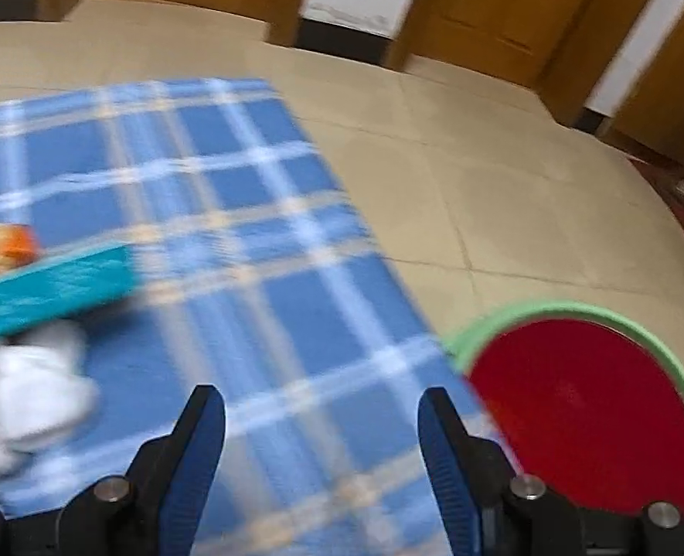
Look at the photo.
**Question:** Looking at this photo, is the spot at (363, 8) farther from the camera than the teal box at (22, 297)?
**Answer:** Yes.

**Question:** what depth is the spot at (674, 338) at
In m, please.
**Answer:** It's about 1.274 m away.

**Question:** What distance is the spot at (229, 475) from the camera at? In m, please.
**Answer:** The spot at (229, 475) sits about 0.167 m away.

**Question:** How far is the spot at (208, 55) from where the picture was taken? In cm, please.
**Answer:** The depth is 140.8 cm.

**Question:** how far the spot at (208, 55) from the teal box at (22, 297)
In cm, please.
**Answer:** Around 150.7 cm.

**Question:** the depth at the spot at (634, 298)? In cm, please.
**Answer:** That's 131.7 cm.

